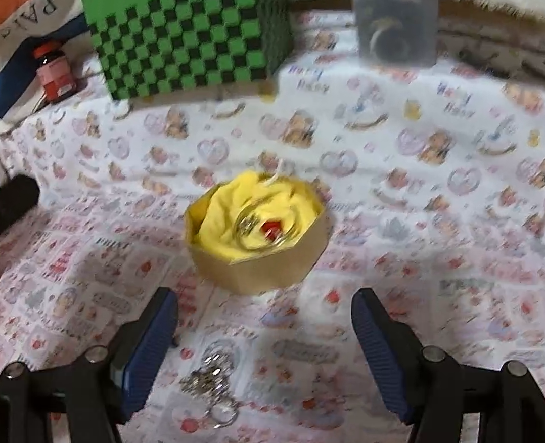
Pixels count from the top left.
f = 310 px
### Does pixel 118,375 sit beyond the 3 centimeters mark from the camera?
yes

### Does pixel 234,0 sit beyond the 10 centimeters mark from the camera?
yes

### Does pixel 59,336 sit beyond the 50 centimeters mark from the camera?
no

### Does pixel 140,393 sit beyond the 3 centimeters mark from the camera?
yes

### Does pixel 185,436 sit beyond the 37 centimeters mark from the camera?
no

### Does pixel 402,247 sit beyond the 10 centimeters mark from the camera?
yes

